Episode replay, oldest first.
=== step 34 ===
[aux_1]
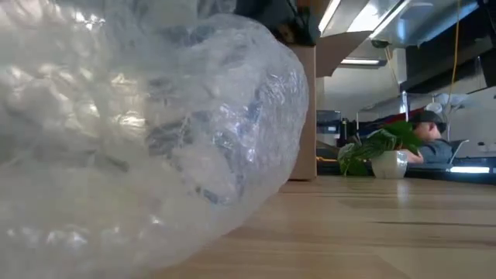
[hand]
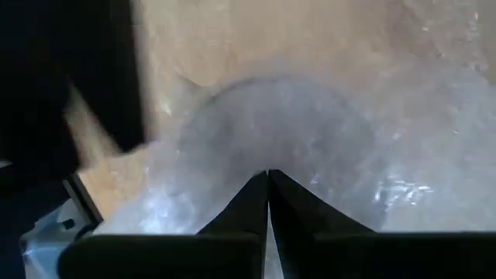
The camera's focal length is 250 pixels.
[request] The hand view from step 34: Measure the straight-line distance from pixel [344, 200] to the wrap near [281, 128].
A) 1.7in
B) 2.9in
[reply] B
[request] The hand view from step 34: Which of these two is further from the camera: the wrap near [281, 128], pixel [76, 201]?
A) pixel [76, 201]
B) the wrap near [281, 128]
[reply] A
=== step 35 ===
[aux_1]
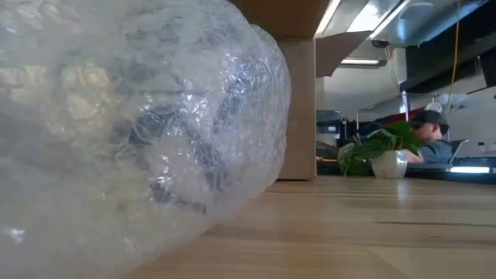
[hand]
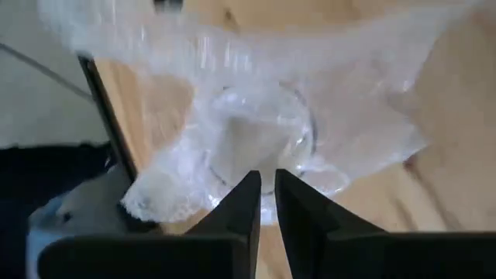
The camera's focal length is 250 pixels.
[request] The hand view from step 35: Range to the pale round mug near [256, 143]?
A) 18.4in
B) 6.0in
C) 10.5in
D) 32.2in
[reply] C
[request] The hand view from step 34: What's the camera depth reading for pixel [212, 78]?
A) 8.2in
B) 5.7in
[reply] A
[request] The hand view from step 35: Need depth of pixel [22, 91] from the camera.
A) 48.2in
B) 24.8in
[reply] A
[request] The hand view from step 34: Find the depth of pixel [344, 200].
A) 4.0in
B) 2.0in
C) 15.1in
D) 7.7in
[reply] D
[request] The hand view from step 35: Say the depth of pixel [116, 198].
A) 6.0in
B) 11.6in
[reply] B
